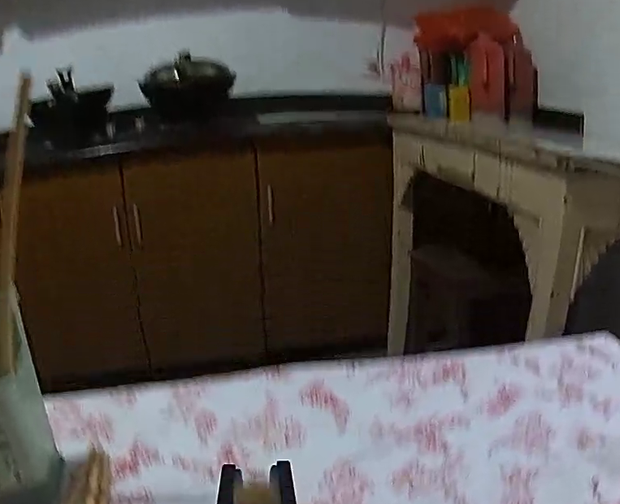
The camera's distance to the spot at pixel (337, 479) comes out to 1 foot.
In this photo, of the spot at pixel (138, 76) and the spot at pixel (43, 215), the more distant one is the spot at pixel (138, 76).
Comparing the spot at pixel (145, 158) and the wooden side table @ (583, 206), the smaller distance from the camera belongs to the wooden side table @ (583, 206).
The distance from the wooden side table @ (583, 206) to the spot at pixel (145, 158) is 4 feet.
In camera coordinates, the spot at pixel (306, 251) has a depth of 5 feet.
A straight line from the spot at pixel (306, 251) to the spot at pixel (379, 193) would be 1 foot long.
Measured from the camera, the spot at pixel (379, 193) is 5 feet away.
